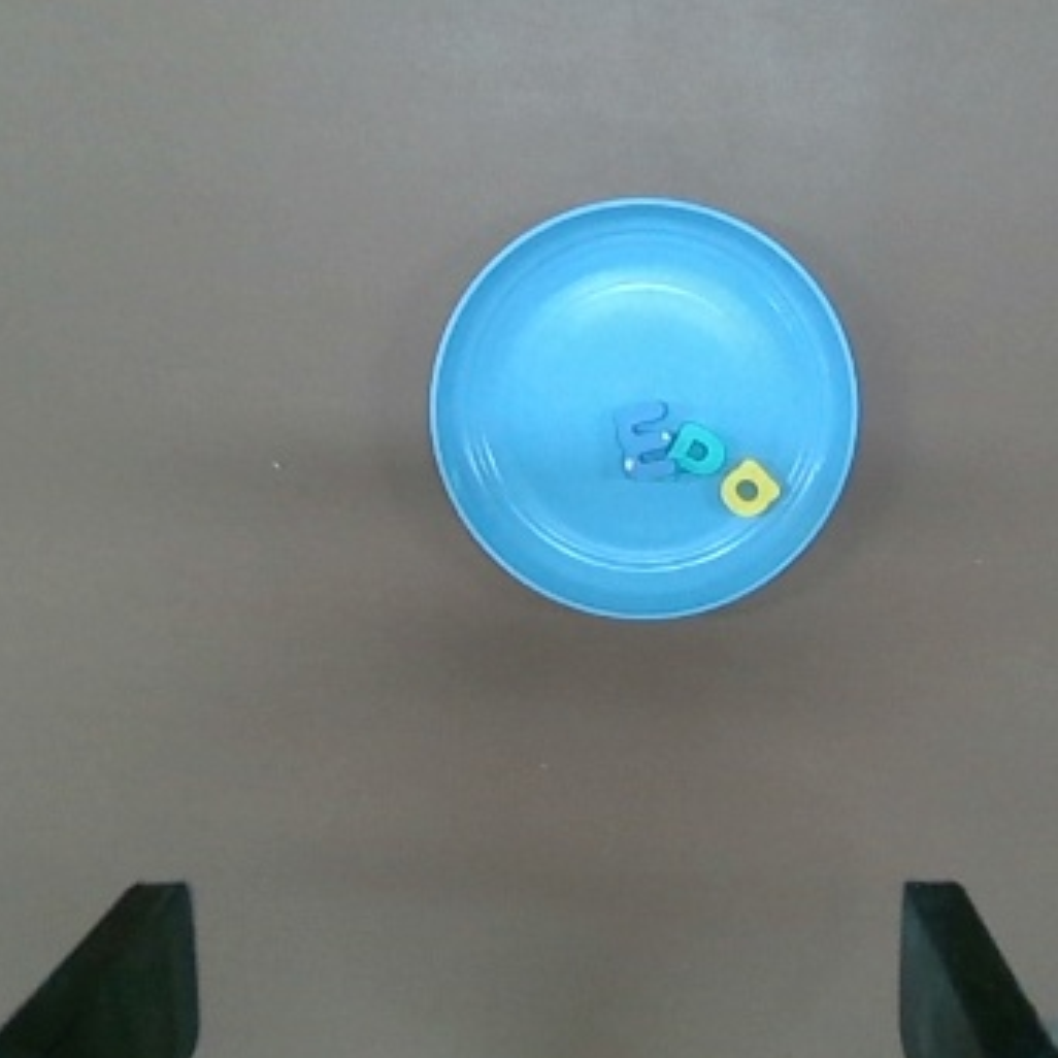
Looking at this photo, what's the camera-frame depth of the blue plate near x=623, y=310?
Maybe 56.2 cm.
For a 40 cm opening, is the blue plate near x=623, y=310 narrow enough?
Yes.
